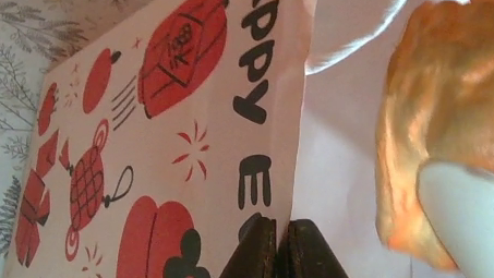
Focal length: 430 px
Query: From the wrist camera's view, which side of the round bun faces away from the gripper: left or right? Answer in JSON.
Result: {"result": "right"}
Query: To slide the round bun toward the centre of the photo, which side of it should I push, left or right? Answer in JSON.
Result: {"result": "right"}
